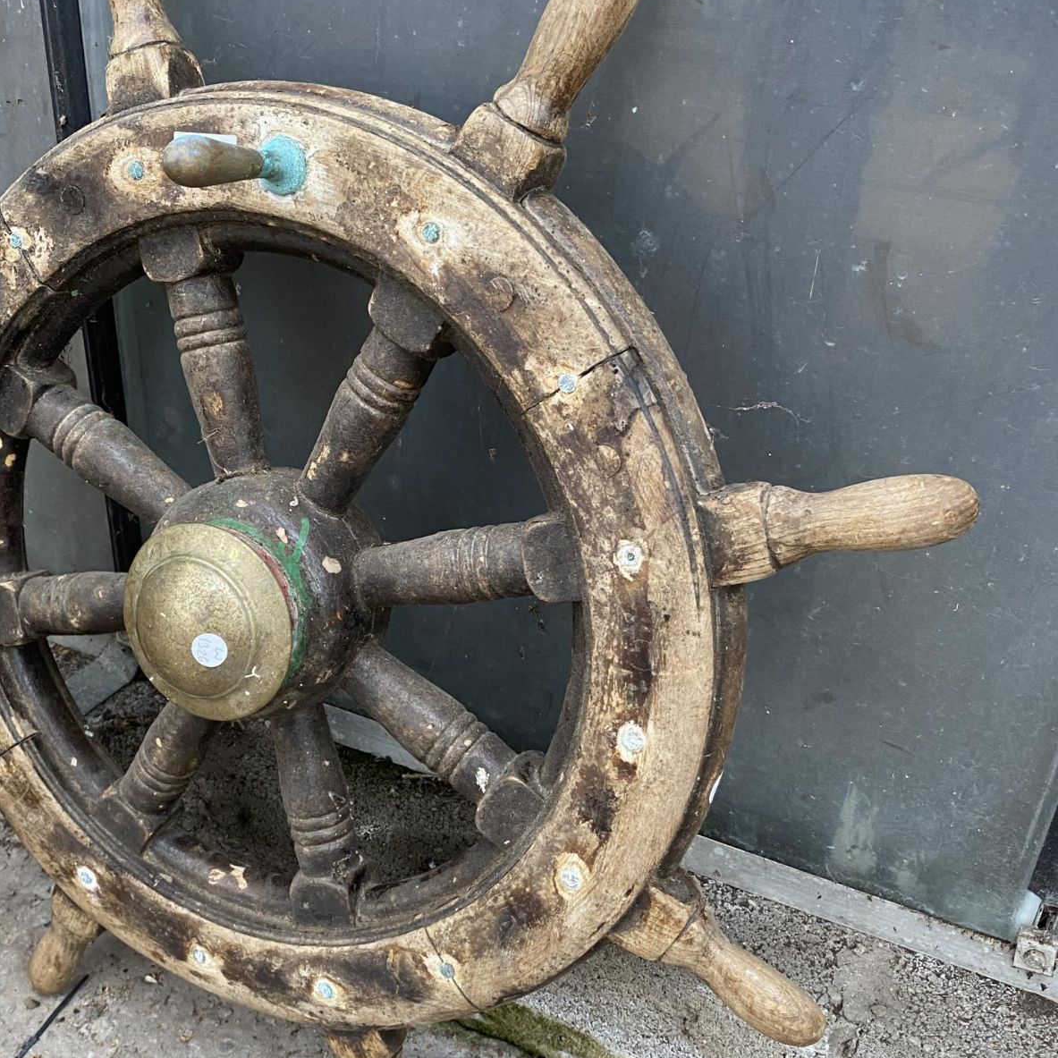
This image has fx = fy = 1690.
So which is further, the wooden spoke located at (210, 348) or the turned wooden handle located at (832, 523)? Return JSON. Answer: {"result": "wooden spoke"}
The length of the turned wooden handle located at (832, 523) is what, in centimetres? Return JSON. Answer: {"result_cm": 14.5}
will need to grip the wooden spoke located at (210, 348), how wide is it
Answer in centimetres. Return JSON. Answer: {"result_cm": 4.3}
